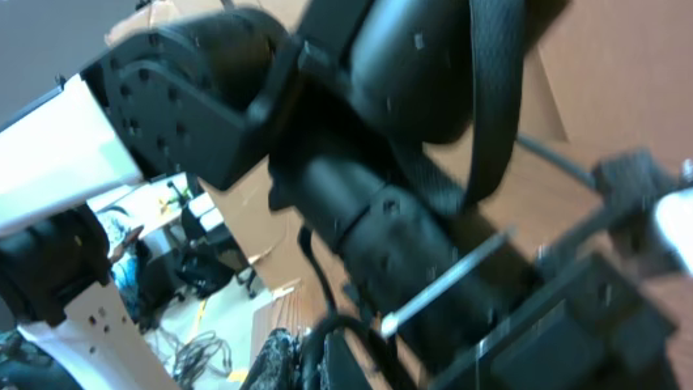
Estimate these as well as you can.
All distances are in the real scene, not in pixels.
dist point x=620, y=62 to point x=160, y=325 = 3.642 metres
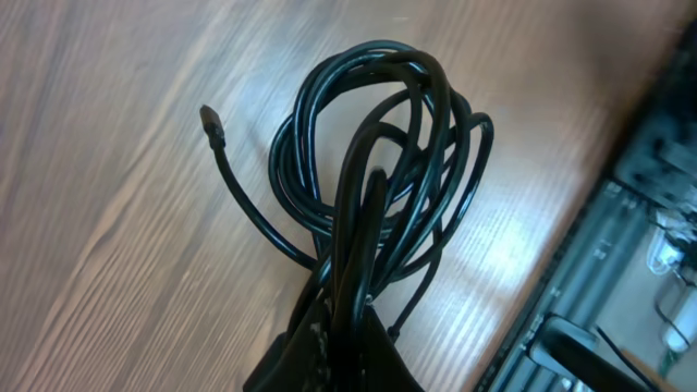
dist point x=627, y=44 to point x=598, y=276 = 0.211 metres
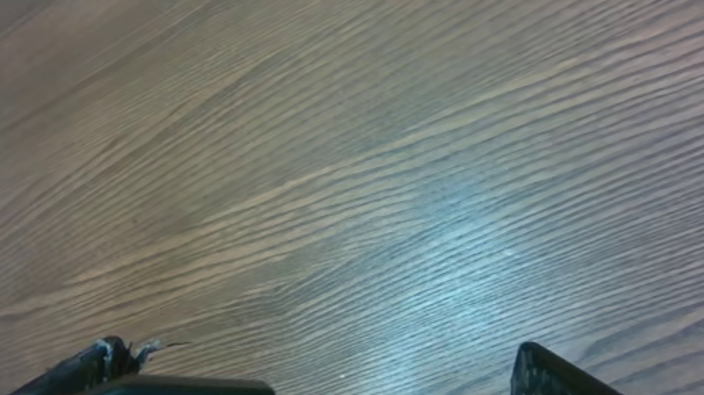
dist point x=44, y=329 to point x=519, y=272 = 0.379 metres
